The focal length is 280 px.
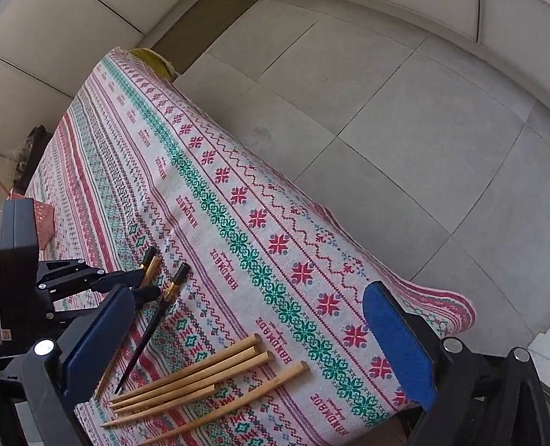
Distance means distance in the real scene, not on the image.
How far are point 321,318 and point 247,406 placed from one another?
0.093 m

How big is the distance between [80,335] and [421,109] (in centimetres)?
60.5

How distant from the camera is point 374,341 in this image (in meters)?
0.164

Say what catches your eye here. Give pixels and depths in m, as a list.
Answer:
- black chopstick (161, 313): 0.243 m
- bamboo group (198, 383): 0.205 m

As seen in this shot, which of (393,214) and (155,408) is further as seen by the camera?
(393,214)

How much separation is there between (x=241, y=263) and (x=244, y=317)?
42 millimetres

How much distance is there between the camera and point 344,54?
58.1 cm

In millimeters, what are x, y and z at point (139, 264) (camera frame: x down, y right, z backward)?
(46, -142, -274)

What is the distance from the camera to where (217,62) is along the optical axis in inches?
30.38

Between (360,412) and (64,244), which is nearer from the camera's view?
(360,412)

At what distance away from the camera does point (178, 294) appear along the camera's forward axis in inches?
9.49

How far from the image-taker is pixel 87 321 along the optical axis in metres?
0.072

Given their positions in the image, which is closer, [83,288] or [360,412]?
[360,412]

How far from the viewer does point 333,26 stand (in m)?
0.611

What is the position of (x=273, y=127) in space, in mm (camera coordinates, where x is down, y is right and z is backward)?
(-218, -2, -627)

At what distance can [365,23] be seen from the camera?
57.0 centimetres

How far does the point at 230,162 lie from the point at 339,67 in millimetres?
493

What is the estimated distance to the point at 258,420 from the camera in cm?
18.0
